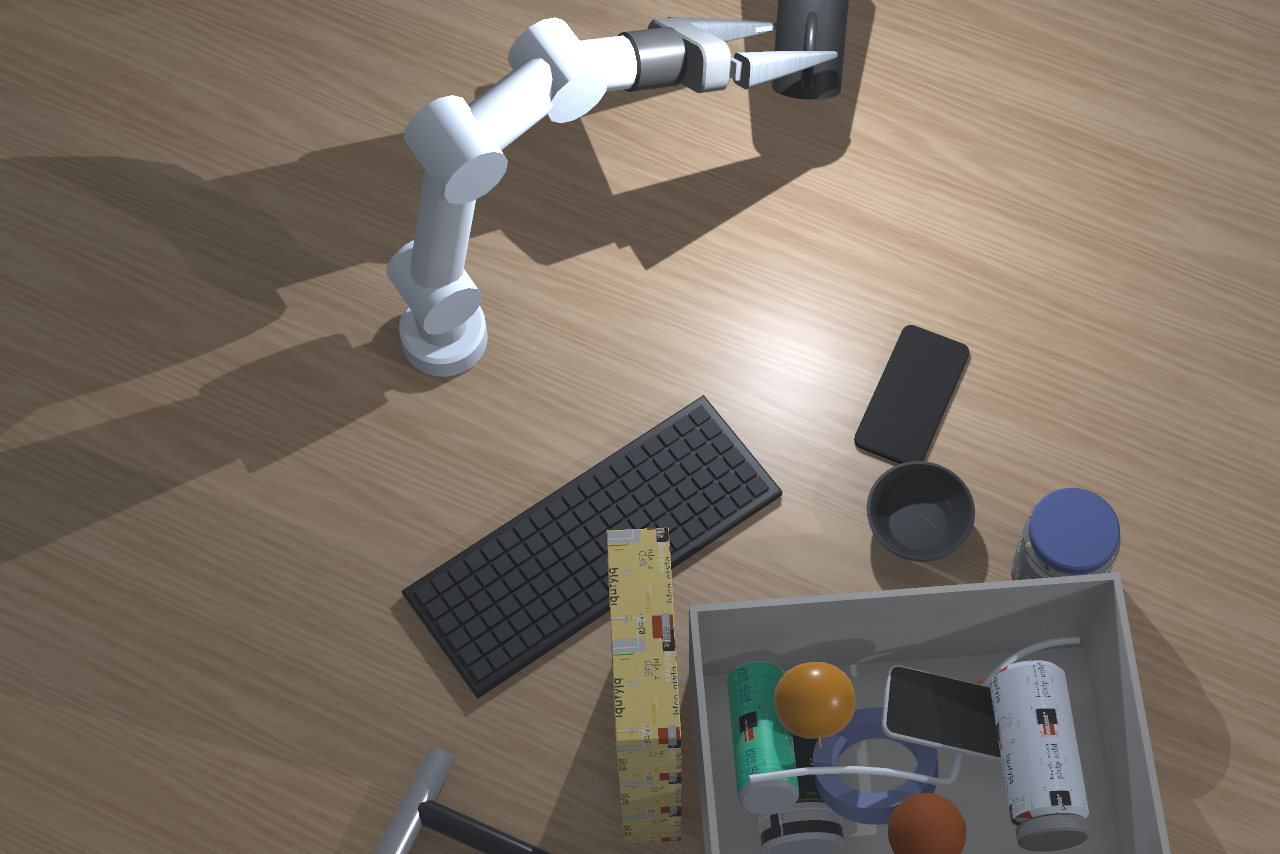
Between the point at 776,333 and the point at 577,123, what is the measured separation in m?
0.33

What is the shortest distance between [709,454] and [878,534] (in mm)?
183

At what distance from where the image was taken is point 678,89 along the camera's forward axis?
8.019 ft

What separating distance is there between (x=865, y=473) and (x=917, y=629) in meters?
0.22

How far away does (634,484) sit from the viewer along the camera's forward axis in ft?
7.29

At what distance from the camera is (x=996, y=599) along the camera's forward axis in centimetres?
202.6

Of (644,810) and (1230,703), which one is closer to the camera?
(644,810)

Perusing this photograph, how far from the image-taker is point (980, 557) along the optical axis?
2199mm

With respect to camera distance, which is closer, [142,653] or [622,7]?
[142,653]

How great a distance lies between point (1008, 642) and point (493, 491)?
519 millimetres

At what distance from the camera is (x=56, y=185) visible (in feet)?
7.89

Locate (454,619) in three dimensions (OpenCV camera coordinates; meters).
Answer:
(-0.176, 0.182, 2.162)

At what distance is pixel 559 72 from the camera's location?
208.4 centimetres

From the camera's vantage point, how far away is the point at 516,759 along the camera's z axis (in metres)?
2.12

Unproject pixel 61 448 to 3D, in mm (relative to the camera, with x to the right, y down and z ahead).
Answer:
(-575, 21, 2268)

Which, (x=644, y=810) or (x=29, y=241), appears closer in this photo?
(x=644, y=810)

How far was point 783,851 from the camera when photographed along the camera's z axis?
203.5 cm
